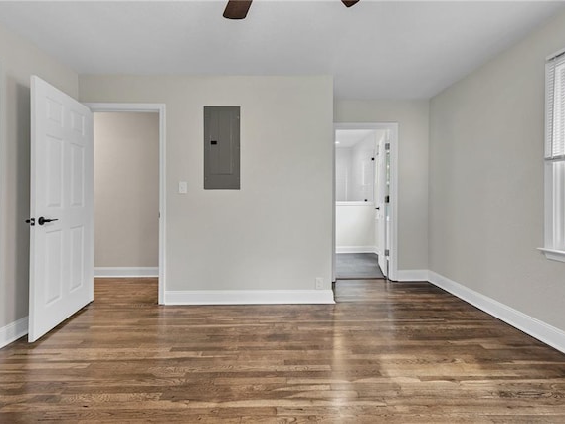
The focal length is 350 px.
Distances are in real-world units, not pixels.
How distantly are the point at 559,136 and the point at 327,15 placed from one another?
72.1 inches

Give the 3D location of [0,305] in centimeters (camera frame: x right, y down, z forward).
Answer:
(-205, 67, 248)

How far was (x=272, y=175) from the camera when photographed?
3579mm

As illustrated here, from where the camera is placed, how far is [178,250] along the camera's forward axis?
3552 mm

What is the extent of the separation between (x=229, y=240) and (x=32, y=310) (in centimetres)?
172

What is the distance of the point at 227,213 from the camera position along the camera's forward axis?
3.57m

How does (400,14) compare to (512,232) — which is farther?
(512,232)

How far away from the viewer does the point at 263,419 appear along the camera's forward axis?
1.66 m

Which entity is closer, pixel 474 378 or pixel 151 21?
pixel 474 378

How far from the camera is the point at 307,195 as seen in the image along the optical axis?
3.60 m

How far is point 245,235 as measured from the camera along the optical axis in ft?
11.7

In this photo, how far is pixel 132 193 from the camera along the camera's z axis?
190 inches

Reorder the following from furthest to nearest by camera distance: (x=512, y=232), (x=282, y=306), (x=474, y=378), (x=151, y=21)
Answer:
(x=282, y=306) > (x=512, y=232) > (x=151, y=21) > (x=474, y=378)

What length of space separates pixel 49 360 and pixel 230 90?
2.77 meters

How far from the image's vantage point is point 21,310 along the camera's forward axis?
8.86 ft

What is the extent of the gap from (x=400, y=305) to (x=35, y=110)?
11.8 feet

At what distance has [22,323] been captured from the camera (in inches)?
106

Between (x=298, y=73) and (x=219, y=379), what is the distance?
2.83 metres

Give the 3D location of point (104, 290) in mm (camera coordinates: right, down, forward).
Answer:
(-2113, 928, 4088)

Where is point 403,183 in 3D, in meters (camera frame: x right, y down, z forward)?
(1.57, -0.37, 4.55)

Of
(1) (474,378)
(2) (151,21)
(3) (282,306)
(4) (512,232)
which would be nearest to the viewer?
(1) (474,378)

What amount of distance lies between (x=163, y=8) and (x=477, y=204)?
3.23m

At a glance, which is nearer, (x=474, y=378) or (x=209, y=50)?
(x=474, y=378)
